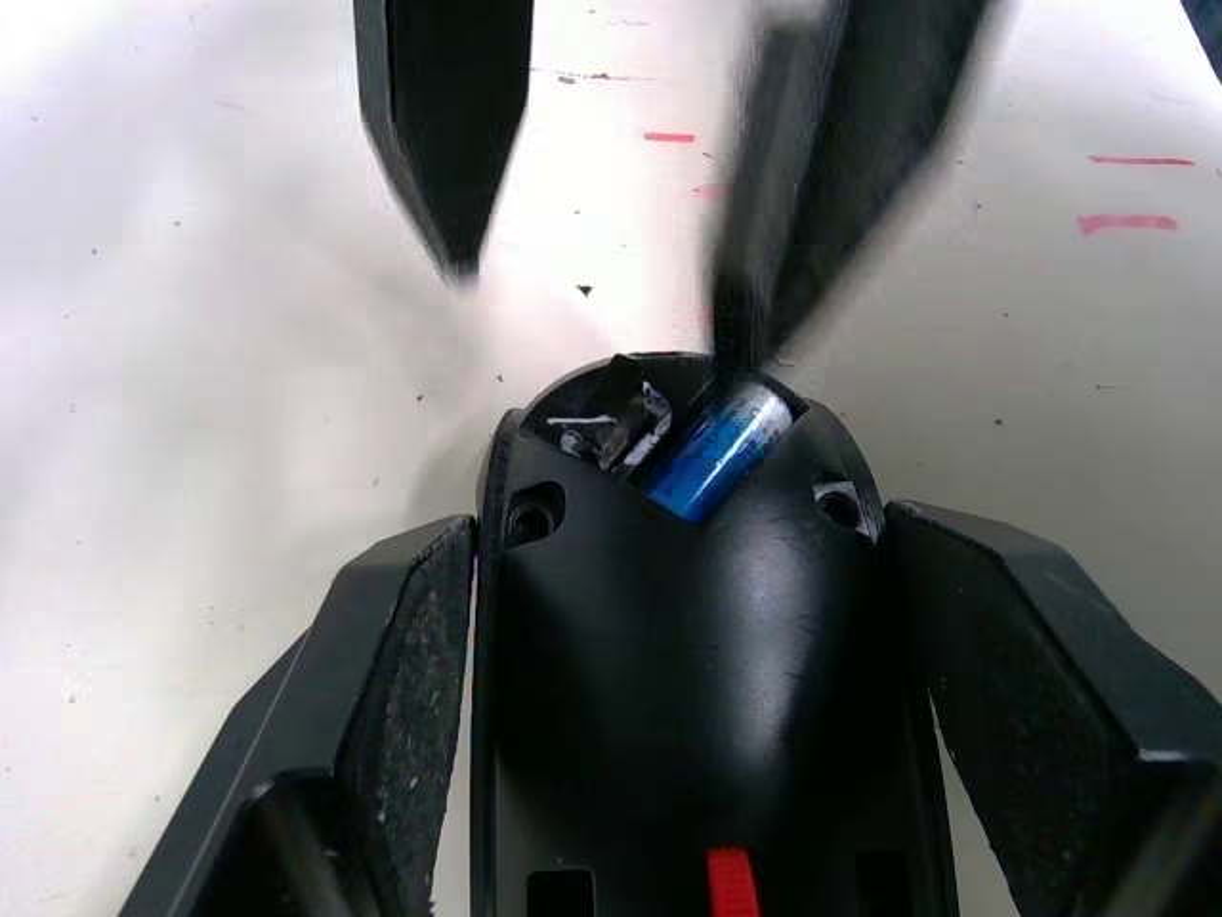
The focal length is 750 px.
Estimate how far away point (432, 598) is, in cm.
7.8
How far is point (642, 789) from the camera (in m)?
0.078
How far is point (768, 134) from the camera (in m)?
0.080
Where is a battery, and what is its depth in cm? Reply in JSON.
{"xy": [718, 449], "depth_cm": 9.8}
